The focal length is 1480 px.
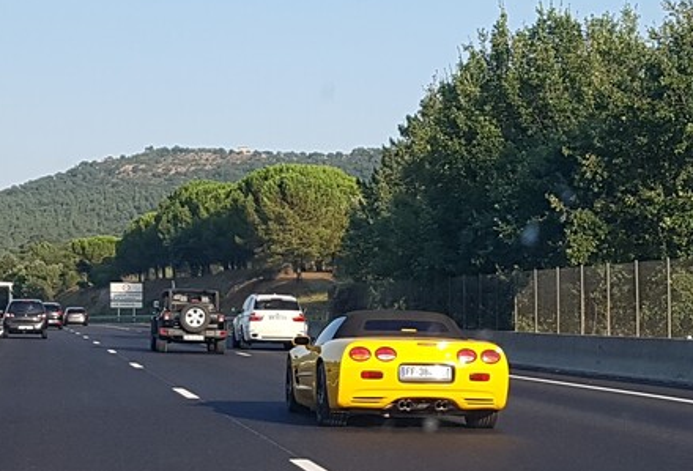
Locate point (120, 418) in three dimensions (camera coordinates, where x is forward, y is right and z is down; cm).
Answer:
(1757, -269, 217)

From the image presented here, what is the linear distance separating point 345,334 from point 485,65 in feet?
119

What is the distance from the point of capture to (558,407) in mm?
20098

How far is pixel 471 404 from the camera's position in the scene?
51.4 feet

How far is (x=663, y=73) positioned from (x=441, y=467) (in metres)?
29.7

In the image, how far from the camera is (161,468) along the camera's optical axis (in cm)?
1235

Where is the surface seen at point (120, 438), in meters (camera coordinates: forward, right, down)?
(14.99, -2.29, 2.06)

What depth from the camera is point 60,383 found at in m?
25.0

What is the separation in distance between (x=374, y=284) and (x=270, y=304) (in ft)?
40.2

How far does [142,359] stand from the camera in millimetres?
35336

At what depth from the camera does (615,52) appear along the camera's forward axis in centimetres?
5049

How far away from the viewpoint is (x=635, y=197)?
40329mm

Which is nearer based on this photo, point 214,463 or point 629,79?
point 214,463

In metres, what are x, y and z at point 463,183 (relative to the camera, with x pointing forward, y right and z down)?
(49.91, 3.95, -1.75)

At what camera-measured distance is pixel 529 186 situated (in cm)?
4488

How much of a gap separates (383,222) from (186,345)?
14.2m

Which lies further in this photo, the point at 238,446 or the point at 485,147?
the point at 485,147

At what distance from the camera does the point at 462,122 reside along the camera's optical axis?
162ft

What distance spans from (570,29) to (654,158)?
12448 mm

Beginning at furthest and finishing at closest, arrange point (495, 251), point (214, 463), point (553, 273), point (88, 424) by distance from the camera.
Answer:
point (495, 251) → point (553, 273) → point (88, 424) → point (214, 463)

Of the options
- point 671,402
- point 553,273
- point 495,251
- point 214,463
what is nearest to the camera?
point 214,463

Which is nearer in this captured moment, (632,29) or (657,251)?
(657,251)

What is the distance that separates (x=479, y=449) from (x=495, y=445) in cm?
50
